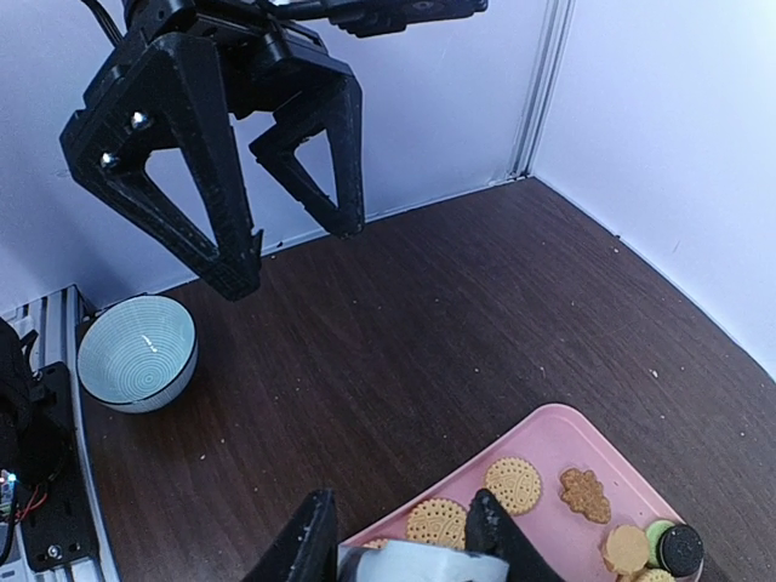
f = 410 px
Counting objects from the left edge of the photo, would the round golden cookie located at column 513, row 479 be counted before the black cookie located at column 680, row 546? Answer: yes
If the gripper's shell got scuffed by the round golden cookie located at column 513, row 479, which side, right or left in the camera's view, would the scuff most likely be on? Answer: right
